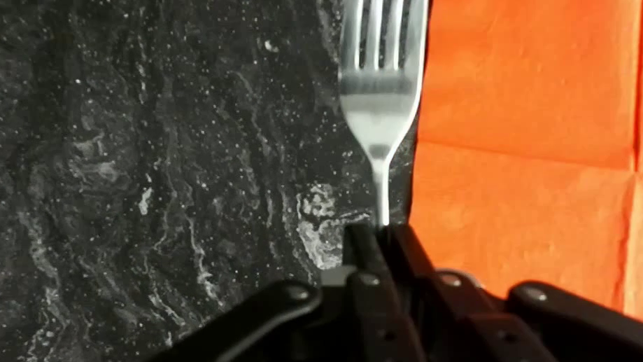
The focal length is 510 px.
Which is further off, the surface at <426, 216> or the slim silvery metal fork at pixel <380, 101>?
surface at <426, 216>
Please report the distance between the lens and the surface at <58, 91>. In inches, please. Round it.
9
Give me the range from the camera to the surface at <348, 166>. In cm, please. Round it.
26
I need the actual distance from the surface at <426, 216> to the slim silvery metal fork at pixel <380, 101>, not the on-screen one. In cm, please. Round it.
11
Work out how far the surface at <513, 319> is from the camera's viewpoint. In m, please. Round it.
0.11
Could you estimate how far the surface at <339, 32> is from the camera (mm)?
270
